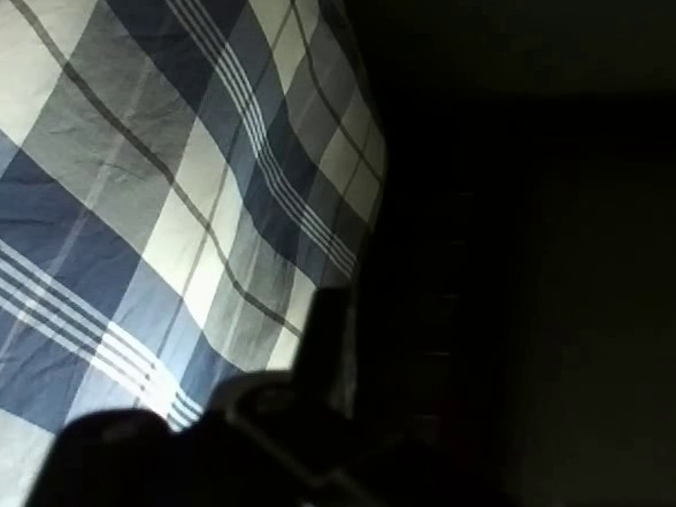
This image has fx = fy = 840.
Input: Which is nearer to us in this shot, the spot at pixel (114, 101) or the spot at pixel (198, 312)?
Output: spot at pixel (114, 101)
Input: Depth reading at the spot at pixel (559, 451) (mm)? A rough figure will do. Number only.
Output: 1272
Input: Straight-line distance, the spot at pixel (340, 468) to the spot at pixel (221, 356) (mm)? A rough figure will do. Number only.
Output: 908
Input: Tell me how far it is between the spot at pixel (21, 143) and the spot at pixel (337, 89). (Unit: mm) A rough figure will do. Number only.
Output: 691
